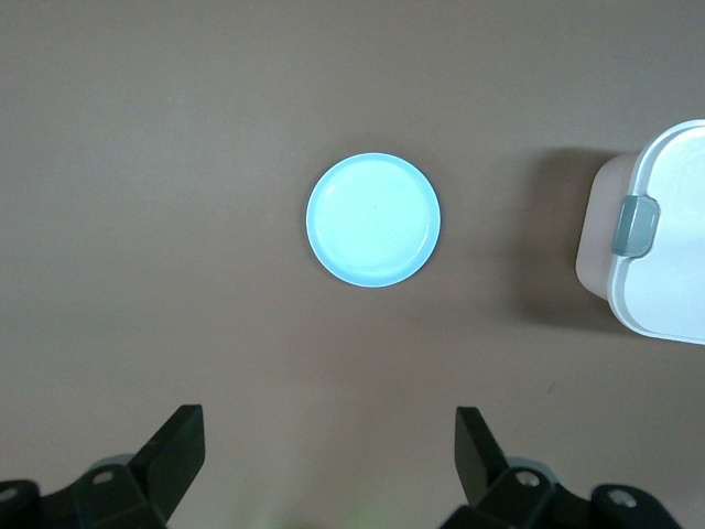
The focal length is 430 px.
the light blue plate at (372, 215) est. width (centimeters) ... 18.6
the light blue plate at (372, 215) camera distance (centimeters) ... 60.2
